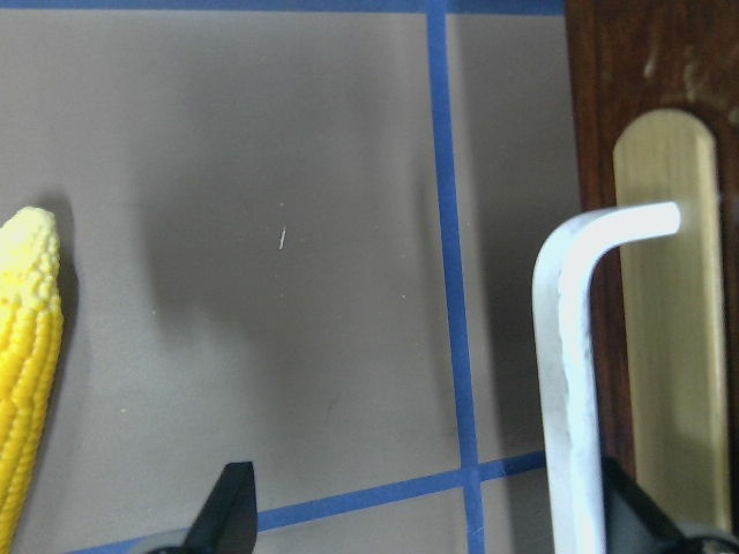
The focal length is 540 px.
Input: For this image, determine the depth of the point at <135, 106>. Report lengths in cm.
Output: About 22.8cm.
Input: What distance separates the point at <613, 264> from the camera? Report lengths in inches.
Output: Looks like 6.1in.
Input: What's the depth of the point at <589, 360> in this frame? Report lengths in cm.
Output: I'd say 12.9cm.
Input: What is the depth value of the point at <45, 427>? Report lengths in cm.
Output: Roughly 22.9cm.
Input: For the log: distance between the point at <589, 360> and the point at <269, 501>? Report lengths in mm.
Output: Around 185mm, point to point.
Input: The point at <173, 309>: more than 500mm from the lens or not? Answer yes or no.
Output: no
